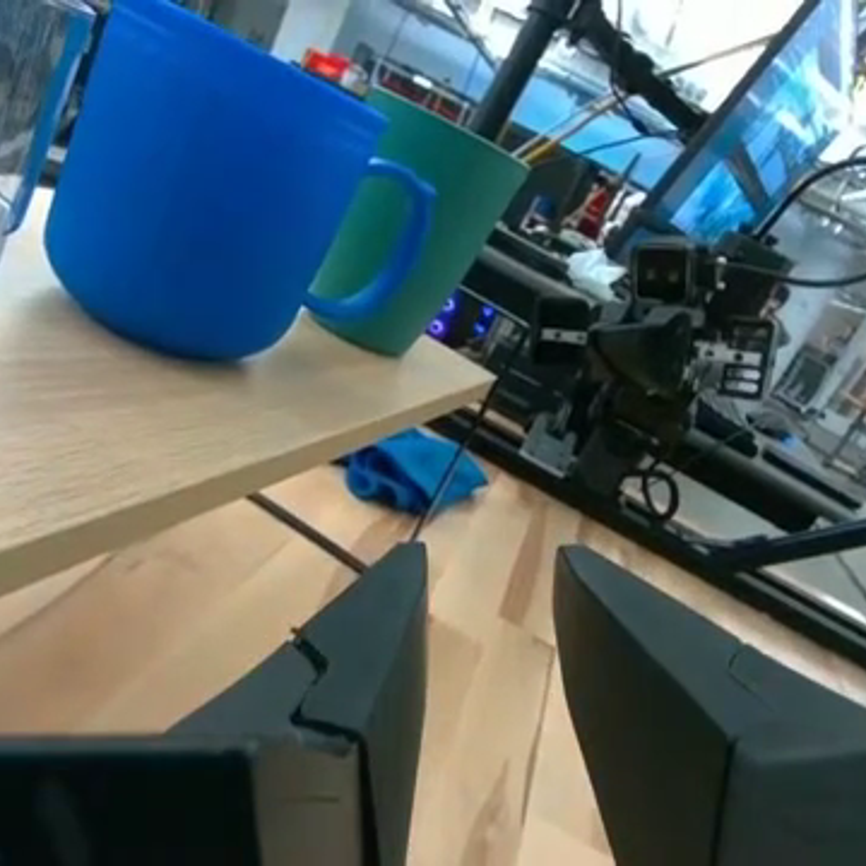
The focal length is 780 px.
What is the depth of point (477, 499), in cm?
64.0
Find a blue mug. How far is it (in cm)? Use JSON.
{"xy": [220, 164], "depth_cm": 21.5}
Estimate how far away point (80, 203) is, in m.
0.224
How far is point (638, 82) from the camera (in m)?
1.157
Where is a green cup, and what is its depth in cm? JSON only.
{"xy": [460, 164], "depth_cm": 33.6}
